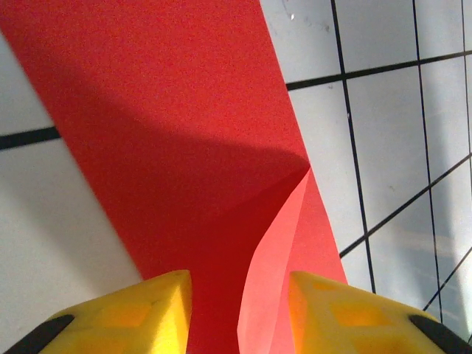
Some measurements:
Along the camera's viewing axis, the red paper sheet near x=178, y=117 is 10.8cm out.
